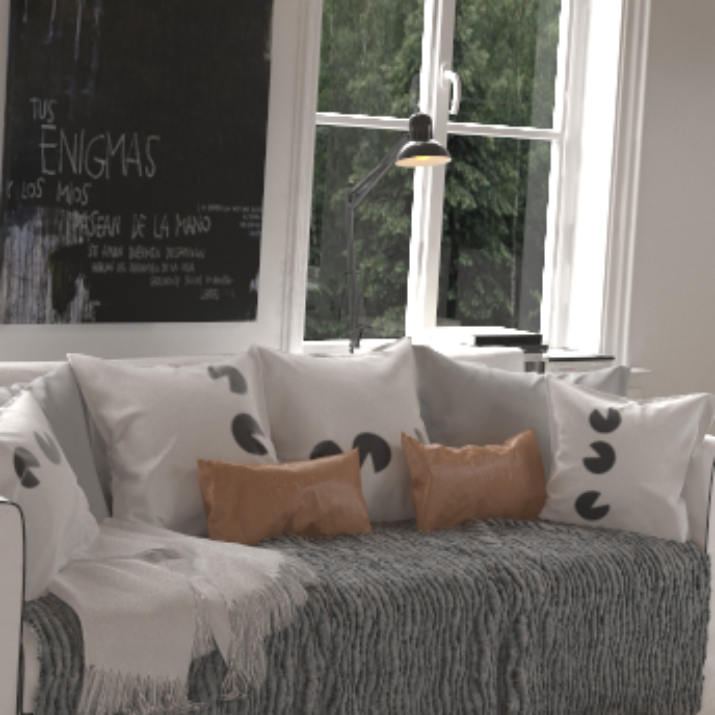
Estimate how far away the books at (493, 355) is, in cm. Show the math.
Opposite edges: (440, 354), (544, 355)
Actual size ~ 28.5 cm
Size in pixels = sqrt((544 - 440)**2 + (355 - 354)**2) = 104 px
Focal length ~ 1840 px
Depth = focal length * actual size / size in pixels = 1840 * 28.5 / 104 = 504.2 cm
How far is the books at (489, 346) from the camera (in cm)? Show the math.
Opposite edges: (434, 345), (546, 345)
Actual size ~ 30.6 cm
Size in pixels = 546 - 434 = 112 px
Depth = focal length * actual size / size in pixels = 1840 * 30.6 / 112 = 502.7 cm
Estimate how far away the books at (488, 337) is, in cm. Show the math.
Opposite edges: (433, 334), (544, 341)
Actual size ~ 30.5 cm
Size in pixels = sqrt((544 - 433)**2 + (341 - 334)**2) = 111 px
Depth = focal length * actual size / size in pixels = 1840 * 30.5 / 111 = 505.6 cm
